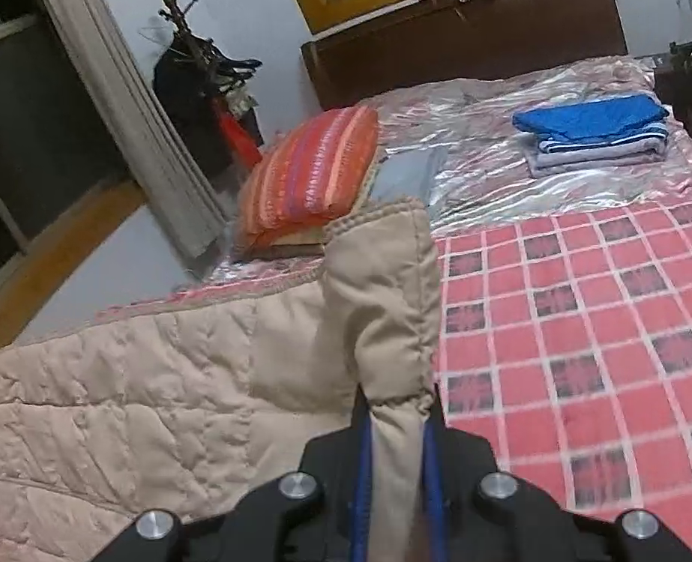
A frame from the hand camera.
**Question:** Quick one: depth of the point at x=474, y=49? Tell me briefly.
**Answer:** About 216 cm from the camera.

**Question:** Distance of the point at x=564, y=76 from the lens? Tell me briefly.
**Answer:** That's 183 cm.

**Question:** How far do you reckon the point at x=564, y=76 is from the point at x=474, y=49? Tell me briefly.
**Answer:** Straight line: 55 cm.

**Question:** Checking: how far is the point at x=193, y=58 from my camera right now? Tell me briefly.
**Answer:** 209 cm from the camera.

